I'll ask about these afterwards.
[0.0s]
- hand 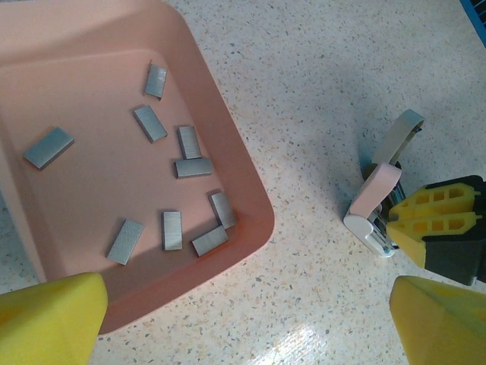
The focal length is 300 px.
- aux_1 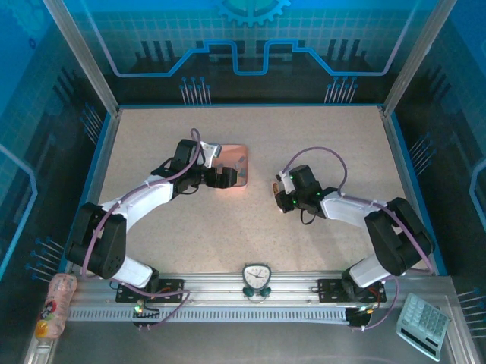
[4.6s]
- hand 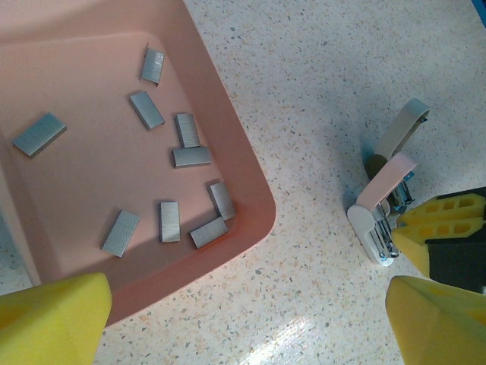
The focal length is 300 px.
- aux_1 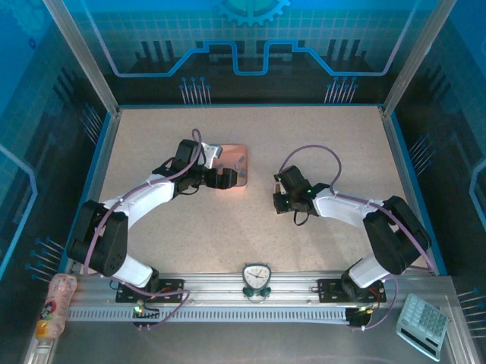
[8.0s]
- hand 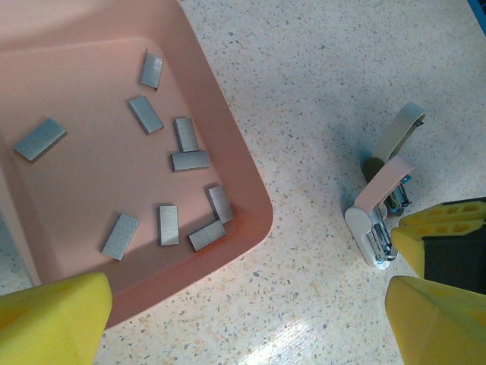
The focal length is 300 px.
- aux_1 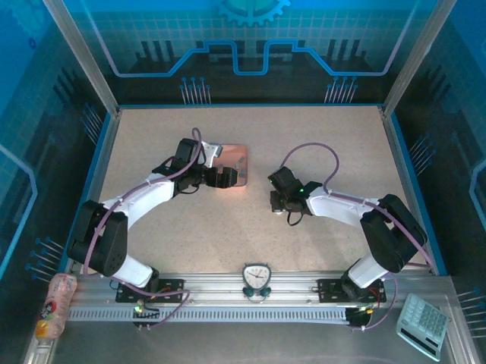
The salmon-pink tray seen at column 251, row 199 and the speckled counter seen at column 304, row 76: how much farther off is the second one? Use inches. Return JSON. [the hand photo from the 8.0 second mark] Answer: {"answer_in": 3.5}
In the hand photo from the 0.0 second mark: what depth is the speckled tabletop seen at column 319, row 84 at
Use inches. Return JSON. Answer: {"answer_in": 12.1}
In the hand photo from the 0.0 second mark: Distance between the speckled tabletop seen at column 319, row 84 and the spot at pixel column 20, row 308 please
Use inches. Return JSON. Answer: {"answer_in": 11.9}
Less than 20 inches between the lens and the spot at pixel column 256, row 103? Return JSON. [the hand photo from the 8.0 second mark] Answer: {"answer": true}
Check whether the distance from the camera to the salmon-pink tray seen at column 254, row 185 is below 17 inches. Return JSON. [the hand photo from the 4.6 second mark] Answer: {"answer": true}
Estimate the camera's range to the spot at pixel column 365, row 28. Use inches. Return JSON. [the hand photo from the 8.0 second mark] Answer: {"answer_in": 14.0}
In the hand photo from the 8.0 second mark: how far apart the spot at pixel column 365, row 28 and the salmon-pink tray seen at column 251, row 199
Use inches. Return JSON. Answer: {"answer_in": 11.4}
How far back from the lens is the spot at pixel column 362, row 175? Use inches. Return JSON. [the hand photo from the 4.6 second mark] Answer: {"answer_in": 11.4}
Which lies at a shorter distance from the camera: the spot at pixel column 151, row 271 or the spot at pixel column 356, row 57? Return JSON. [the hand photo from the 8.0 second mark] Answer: {"answer": "spot at pixel column 151, row 271"}
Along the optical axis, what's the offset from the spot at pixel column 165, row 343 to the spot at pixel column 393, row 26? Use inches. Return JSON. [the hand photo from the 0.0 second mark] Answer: {"answer_in": 8.5}
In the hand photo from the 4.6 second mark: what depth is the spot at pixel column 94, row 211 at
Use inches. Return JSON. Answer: {"answer_in": 7.0}
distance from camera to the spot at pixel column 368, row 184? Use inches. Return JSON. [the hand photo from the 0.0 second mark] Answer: {"answer_in": 8.9}
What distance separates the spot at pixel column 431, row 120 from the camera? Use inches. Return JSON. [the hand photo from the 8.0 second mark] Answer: {"answer_in": 14.7}
